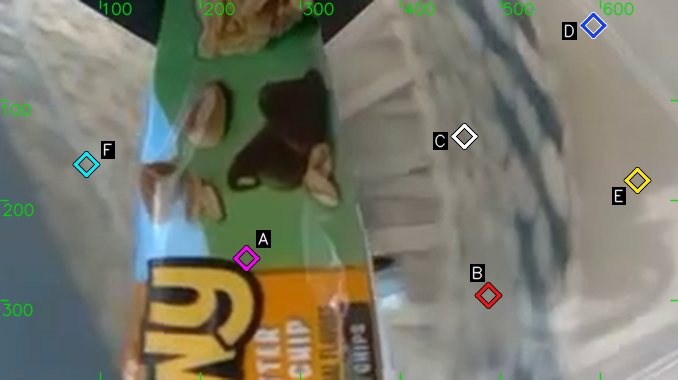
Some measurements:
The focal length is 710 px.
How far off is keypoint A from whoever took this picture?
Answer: 70 millimeters
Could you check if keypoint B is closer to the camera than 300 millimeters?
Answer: Yes
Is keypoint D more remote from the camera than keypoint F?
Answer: No
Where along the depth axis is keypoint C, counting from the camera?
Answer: 154 millimeters
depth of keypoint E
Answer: 144 millimeters
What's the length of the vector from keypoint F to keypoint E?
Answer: 136 millimeters
